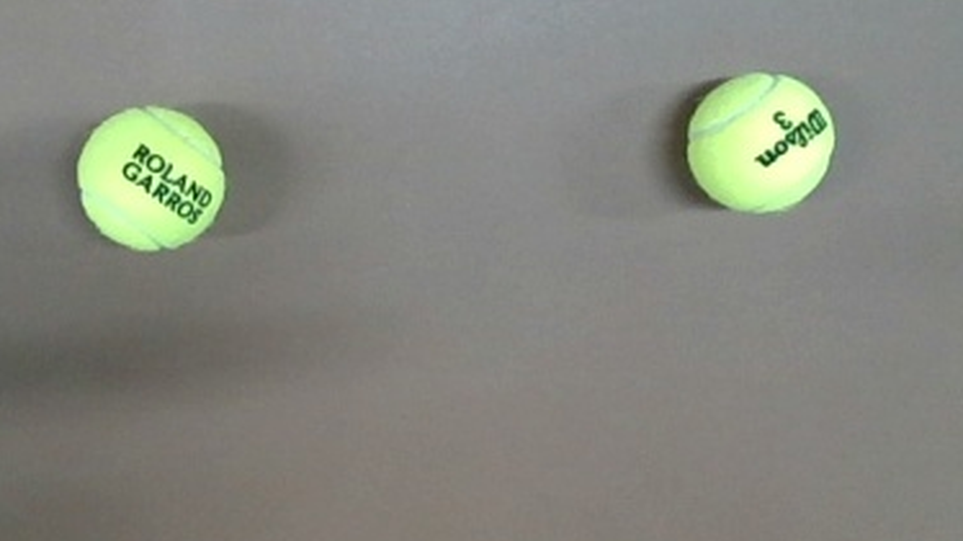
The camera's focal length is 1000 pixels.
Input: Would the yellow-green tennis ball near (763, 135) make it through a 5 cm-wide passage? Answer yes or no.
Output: no
